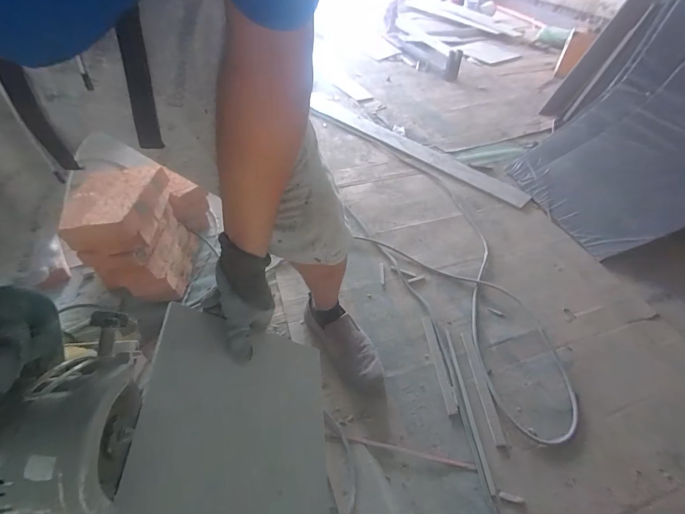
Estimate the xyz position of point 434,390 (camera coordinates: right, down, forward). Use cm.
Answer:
(20.9, 30.2, 75.9)

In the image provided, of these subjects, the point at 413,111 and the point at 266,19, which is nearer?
the point at 266,19

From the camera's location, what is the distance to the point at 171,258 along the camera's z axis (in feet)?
2.799

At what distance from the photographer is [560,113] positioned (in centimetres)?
150.7

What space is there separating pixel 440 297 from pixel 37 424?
2.770 ft

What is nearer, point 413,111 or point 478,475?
point 478,475

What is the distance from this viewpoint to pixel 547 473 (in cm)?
67.3

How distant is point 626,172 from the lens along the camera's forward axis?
1.216 m

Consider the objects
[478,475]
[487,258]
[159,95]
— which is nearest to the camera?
[159,95]

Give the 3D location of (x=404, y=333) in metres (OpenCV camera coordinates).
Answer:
(0.156, 0.193, 0.848)

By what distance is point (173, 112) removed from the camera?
15.16 inches

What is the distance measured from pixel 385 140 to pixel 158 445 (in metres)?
1.347

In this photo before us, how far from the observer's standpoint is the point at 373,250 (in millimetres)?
1033

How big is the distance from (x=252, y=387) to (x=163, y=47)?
0.457 metres

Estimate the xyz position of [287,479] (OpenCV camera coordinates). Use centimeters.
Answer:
(-8.2, 32.7, 49.5)

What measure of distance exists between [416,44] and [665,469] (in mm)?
2443

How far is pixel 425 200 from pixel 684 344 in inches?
31.51

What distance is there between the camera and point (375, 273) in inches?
38.46

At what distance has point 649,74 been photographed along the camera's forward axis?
1.093 meters

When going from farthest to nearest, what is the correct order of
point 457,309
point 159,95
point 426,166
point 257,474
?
point 426,166, point 457,309, point 257,474, point 159,95

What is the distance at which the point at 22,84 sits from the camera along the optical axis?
349mm

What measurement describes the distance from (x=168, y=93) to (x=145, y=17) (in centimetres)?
7.0

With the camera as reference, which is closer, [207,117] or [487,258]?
[207,117]
